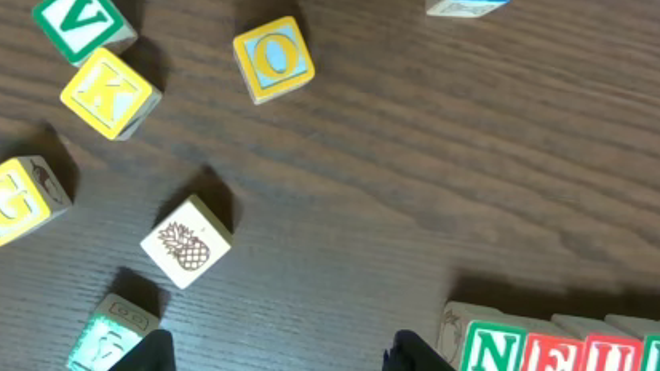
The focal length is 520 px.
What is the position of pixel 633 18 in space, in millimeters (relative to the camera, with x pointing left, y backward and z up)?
(-160, -290, 89)

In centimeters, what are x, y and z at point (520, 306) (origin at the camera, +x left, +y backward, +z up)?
(-10.1, -29.2, -6.5)

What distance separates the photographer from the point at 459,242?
283 millimetres

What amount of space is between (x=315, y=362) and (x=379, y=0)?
0.190 meters

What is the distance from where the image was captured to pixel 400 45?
0.269 metres

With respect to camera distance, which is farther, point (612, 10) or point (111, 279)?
point (612, 10)

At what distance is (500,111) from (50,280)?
0.811 feet

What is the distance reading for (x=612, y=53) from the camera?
0.289m

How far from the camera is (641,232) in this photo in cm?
30.0

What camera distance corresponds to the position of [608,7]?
0.287 metres

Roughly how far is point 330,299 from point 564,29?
0.188 meters

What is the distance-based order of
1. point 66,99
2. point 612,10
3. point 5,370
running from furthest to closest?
point 612,10 > point 5,370 > point 66,99

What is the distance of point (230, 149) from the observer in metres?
0.258

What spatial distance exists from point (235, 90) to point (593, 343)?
0.214 m

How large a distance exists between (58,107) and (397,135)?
6.72 inches

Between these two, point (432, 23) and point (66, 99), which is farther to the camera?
point (432, 23)

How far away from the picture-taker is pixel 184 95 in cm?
25.2

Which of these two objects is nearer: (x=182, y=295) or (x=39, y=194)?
(x=39, y=194)

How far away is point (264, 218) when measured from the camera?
264 mm

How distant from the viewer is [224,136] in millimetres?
257

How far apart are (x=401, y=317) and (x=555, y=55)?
0.160 metres

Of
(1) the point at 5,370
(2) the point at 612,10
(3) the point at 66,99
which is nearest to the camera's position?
(3) the point at 66,99

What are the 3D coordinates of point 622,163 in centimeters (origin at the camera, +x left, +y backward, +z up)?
(-15.6, -29.5, 1.2)
